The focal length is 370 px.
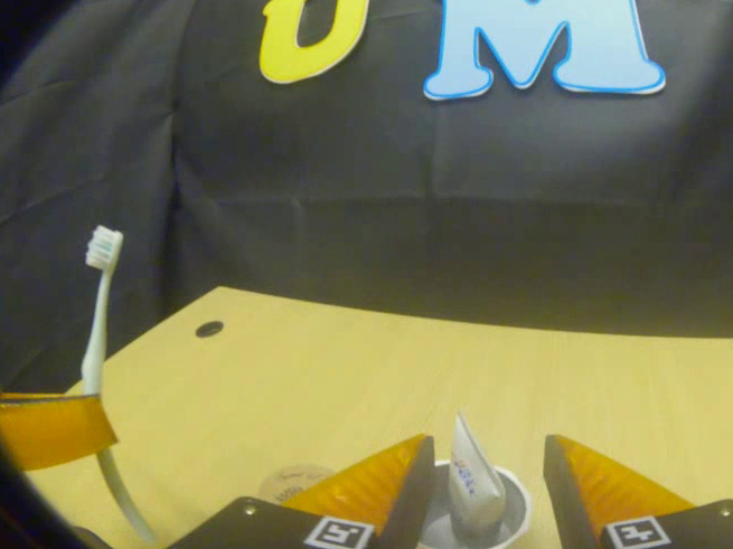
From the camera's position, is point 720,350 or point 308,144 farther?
point 308,144

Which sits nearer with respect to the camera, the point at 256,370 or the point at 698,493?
the point at 698,493

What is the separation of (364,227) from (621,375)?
47.7cm

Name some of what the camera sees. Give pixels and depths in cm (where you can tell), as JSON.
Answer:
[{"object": "toothpaste tube", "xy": [471, 475]}, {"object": "desktop", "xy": [667, 426], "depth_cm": 22.2}, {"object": "round brown coaster", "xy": [292, 481], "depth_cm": 27.4}, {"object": "toothbrush", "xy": [101, 337]}]

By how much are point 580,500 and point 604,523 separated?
1.7 centimetres

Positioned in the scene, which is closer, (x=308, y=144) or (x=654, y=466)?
(x=654, y=466)

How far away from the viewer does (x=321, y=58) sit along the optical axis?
578mm

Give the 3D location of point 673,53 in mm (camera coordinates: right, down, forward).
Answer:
(368, -360, 262)

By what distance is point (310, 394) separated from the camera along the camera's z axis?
395 millimetres

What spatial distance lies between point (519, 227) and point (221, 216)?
697 millimetres

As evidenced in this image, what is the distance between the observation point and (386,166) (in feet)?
1.873

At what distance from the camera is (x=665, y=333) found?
398 millimetres

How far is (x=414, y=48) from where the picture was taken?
0.486 metres

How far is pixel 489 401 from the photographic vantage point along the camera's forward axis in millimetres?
333

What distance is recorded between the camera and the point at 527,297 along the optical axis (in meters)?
0.508

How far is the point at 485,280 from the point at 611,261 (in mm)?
198

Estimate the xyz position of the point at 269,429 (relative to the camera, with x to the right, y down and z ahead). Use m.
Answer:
(-0.117, 0.180, 0.345)

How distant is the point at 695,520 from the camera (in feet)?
0.127
